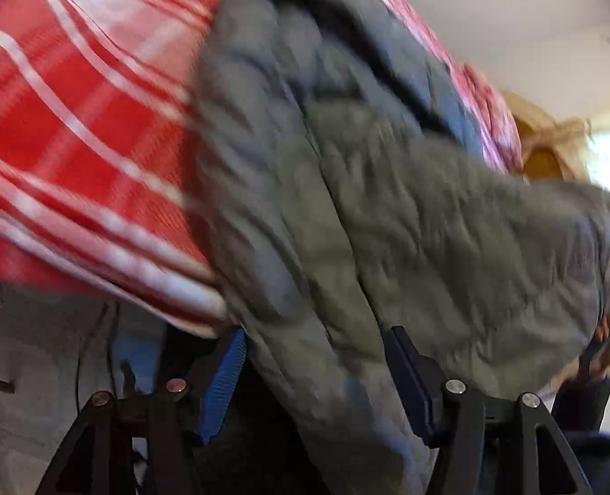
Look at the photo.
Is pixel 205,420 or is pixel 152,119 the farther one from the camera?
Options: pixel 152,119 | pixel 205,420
pixel 152,119
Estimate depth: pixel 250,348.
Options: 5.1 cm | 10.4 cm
10.4 cm
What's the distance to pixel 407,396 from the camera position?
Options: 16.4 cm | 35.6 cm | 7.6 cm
7.6 cm
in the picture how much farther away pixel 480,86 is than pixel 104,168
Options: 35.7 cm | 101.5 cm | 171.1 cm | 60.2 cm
101.5 cm
